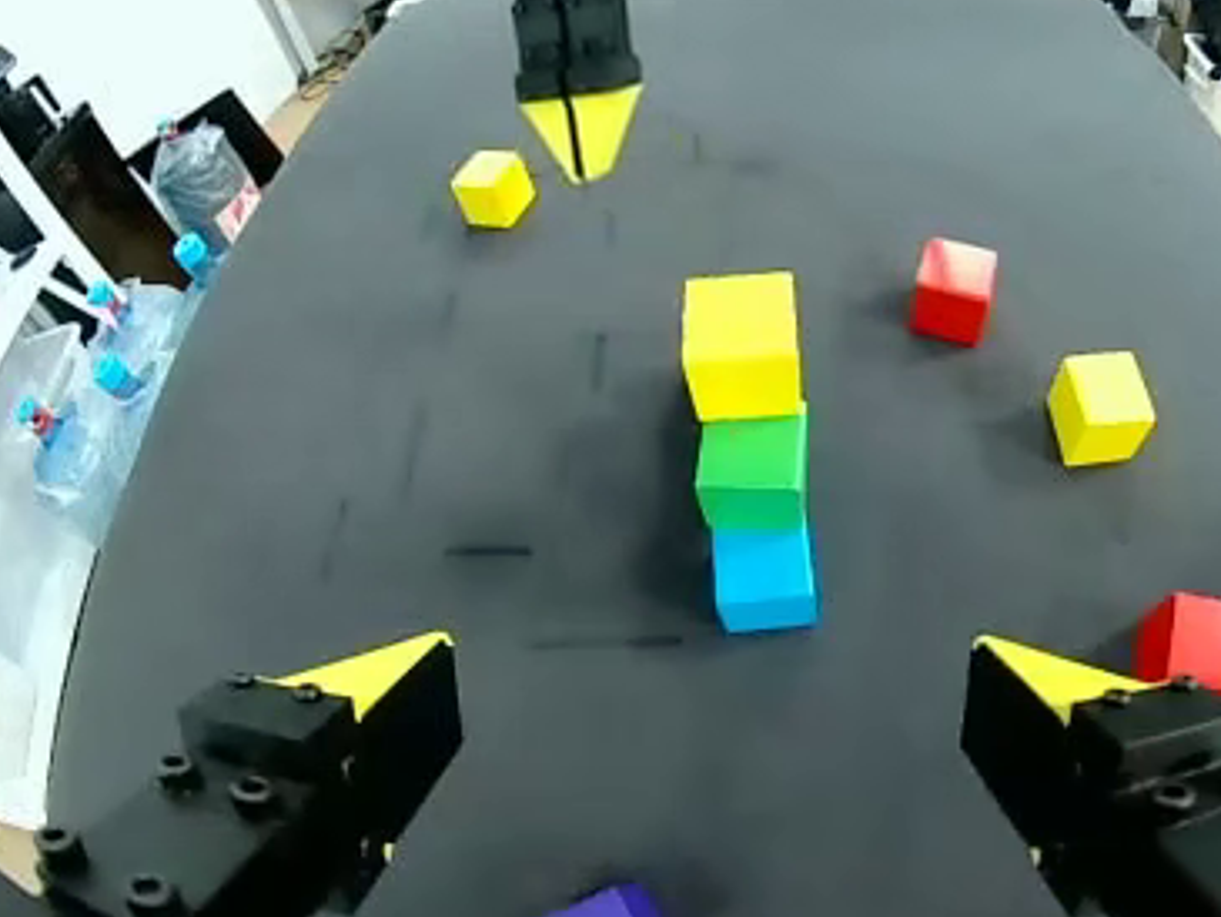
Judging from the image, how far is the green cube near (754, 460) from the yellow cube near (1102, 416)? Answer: 12.7 centimeters
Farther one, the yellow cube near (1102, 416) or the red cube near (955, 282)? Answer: the red cube
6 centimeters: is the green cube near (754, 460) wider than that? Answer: no
